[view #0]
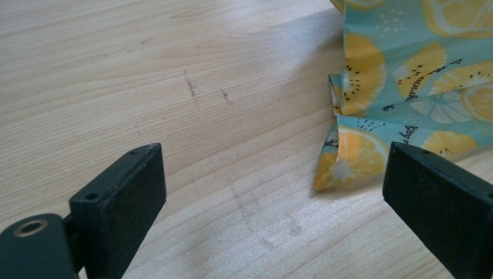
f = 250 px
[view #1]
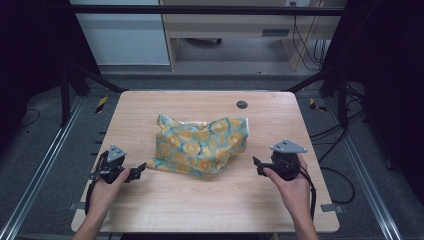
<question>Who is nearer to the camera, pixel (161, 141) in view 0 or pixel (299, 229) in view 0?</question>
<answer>pixel (299, 229) in view 0</answer>
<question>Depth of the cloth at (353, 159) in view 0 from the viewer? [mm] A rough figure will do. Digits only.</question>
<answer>128</answer>
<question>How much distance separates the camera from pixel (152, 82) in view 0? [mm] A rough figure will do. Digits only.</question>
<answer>195</answer>
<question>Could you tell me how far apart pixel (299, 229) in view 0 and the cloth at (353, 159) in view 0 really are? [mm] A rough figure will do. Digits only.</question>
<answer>45</answer>
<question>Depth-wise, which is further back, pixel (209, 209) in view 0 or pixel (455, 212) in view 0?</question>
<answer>pixel (209, 209) in view 0</answer>
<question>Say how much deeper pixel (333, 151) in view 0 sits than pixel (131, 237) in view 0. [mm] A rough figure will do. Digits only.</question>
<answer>64</answer>
